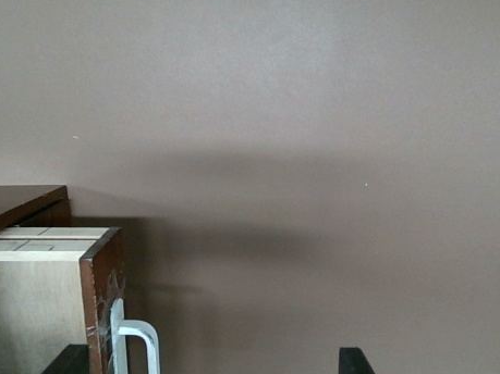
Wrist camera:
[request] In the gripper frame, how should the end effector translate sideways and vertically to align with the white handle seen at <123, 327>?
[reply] Go 87 millimetres left and 88 millimetres down.
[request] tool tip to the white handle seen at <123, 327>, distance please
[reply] I estimate 218 millimetres.
